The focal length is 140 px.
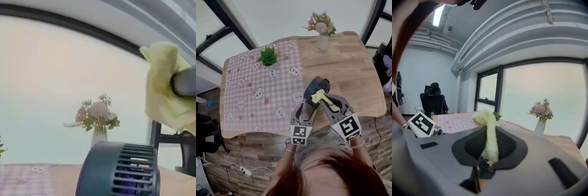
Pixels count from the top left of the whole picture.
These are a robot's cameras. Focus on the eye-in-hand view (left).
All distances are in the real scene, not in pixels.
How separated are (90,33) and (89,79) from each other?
16.42 inches

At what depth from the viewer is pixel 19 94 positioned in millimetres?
982

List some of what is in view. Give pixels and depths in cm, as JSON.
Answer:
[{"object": "fan", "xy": [118, 192], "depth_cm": 10.2}, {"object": "cloth", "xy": [158, 102], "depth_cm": 13.1}]

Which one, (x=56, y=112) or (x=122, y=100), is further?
(x=122, y=100)

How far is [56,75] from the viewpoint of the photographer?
110.7cm

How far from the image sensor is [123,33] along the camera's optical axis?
1.271 m

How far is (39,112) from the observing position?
3.315ft

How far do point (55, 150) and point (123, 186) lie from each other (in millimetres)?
1007

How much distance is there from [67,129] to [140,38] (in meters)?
1.039

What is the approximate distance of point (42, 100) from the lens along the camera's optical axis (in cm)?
103.5

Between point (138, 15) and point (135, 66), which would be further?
point (135, 66)

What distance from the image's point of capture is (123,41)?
4.408ft

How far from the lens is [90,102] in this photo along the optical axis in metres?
0.572

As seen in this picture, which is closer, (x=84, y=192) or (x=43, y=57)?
(x=84, y=192)

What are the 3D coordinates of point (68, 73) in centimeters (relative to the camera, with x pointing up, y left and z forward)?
(20.1, 23.4, 114.7)

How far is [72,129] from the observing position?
1074 mm

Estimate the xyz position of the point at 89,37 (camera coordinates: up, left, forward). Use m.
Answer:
(0.543, 0.086, 1.275)

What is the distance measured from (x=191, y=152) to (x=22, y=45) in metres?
1.773
